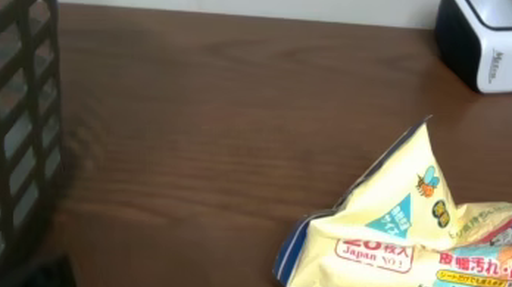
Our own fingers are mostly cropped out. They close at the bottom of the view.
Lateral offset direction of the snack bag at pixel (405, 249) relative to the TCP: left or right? right
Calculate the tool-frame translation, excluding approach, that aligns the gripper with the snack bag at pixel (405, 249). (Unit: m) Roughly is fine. 0.06 right and 0.10 down
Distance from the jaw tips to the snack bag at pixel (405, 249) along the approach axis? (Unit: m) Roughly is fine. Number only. 0.12
